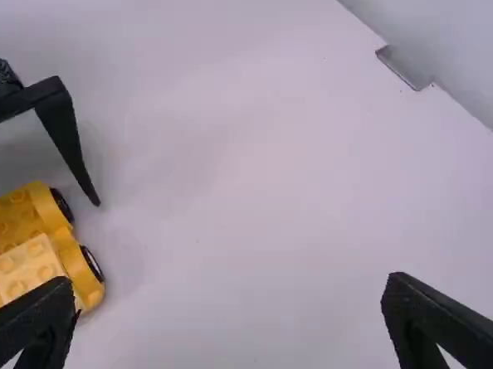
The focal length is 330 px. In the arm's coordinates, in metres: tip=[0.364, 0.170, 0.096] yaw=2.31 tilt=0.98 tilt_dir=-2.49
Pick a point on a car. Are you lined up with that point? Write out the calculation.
Car: pixel (25, 257)
Going straight down, the gripper lands at: (204, 329)
Offset right in the image: about -0.103 m
Offset up in the image: about 0.032 m
Image right, in the arm's axes = (cos(yaw), sin(yaw)) = (cos(2.31), sin(2.31)) = (-0.674, 0.739)
Image up, in the arm's axes = (-sin(yaw), cos(yaw)) = (-0.739, -0.674)
Move = offset right * image right + offset up * image up = -0.103 * (-0.674, 0.739) + 0.032 * (-0.739, -0.674) = (0.046, -0.098) m
Goal = tip + move = (0.364, 0.170) + (0.046, -0.098) = (0.410, 0.072) m
Length of the move = sqrt(0.046^2 + (-0.098)^2) = 0.108 m
Lined up (within 0.02 m)? 0.108 >= 0.02, so no
